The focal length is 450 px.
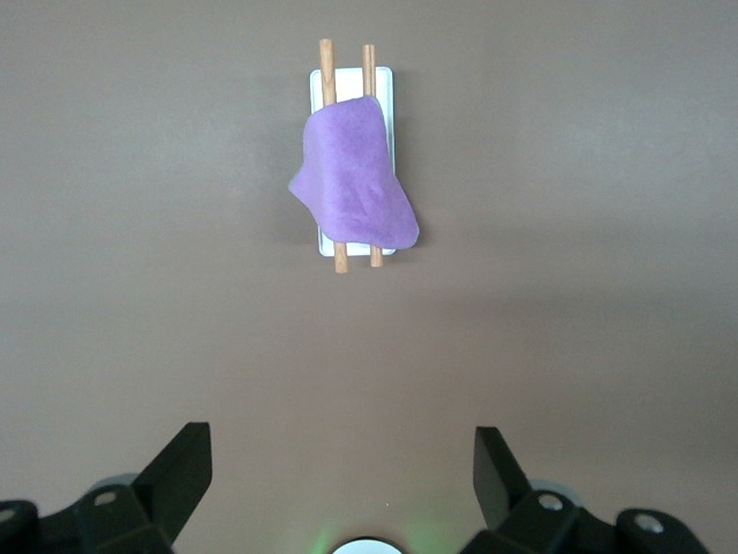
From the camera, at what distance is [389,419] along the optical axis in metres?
0.670

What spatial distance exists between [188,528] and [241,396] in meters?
0.257

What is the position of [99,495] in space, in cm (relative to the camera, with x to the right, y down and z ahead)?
(-6.5, 5.1, 10.5)

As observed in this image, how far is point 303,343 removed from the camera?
25.60 inches

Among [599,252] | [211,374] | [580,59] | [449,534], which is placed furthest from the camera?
[449,534]

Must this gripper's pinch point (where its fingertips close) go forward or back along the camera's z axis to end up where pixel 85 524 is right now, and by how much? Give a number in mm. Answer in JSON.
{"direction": "back", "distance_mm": 66}

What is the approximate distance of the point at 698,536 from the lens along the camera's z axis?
689mm

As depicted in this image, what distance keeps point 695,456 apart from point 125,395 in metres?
0.867

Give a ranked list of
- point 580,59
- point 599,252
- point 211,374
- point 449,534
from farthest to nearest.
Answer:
point 449,534
point 211,374
point 599,252
point 580,59

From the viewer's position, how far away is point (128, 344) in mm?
658

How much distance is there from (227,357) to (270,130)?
0.328 meters

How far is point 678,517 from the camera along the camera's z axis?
68.4cm

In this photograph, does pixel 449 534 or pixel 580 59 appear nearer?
pixel 580 59

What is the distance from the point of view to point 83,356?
664mm

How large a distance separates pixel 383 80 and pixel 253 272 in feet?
1.021

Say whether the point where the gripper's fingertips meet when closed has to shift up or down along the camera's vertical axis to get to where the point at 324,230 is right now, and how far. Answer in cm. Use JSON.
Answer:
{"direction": "up", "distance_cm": 11.8}

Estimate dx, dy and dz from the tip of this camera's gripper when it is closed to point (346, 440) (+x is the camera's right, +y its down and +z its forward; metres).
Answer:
(-0.030, 0.179, 0.516)

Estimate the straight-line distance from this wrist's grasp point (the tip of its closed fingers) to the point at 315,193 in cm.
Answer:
36.2

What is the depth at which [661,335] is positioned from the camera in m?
0.629

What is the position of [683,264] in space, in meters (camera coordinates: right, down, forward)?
(0.426, -0.023, 0.608)

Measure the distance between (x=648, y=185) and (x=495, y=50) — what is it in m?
0.269

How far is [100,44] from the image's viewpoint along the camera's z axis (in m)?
0.574

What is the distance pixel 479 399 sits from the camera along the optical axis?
0.659 m

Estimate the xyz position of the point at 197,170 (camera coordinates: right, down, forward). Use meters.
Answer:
(-0.237, -0.151, 0.604)

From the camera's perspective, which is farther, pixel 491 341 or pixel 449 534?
pixel 449 534

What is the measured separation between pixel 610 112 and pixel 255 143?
0.465 metres
